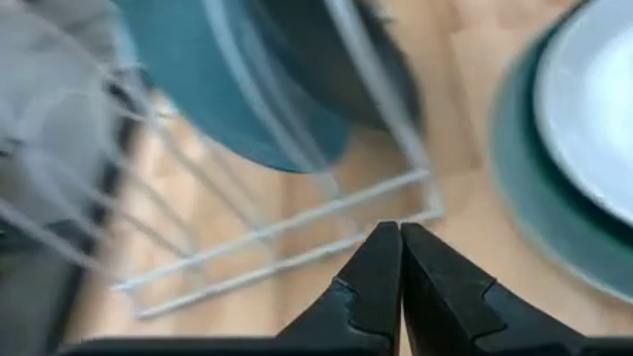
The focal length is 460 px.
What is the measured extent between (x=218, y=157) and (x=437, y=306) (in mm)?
428

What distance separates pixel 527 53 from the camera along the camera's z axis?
0.343m

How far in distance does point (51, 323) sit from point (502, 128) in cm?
43.8

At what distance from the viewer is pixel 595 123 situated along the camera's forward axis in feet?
1.007

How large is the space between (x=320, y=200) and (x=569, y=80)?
0.214 meters

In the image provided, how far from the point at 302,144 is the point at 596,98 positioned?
21.5 cm

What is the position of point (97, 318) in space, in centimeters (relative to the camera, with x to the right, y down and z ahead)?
(-20.2, 13.0, 45.1)

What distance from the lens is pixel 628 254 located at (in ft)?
0.771

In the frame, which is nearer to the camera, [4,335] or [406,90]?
[406,90]

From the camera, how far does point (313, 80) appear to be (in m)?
0.292

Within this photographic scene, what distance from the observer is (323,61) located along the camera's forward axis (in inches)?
11.61

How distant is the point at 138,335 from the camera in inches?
16.38

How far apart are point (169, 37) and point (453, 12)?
277mm

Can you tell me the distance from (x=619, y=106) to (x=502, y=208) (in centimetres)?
11.2

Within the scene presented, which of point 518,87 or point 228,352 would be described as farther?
point 518,87

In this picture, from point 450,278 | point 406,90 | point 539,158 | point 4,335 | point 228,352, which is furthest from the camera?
point 4,335

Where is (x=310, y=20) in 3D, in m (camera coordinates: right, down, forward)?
(-0.003, -0.104, 0.304)

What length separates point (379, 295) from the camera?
0.227ft

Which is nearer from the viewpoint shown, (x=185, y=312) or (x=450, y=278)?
(x=450, y=278)

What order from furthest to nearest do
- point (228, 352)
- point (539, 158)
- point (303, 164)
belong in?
point (303, 164) > point (539, 158) > point (228, 352)

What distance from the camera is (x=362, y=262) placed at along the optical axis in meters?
0.082

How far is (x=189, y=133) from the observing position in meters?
0.541

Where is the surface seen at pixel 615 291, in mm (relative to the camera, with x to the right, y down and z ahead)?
(166, 63, 243)
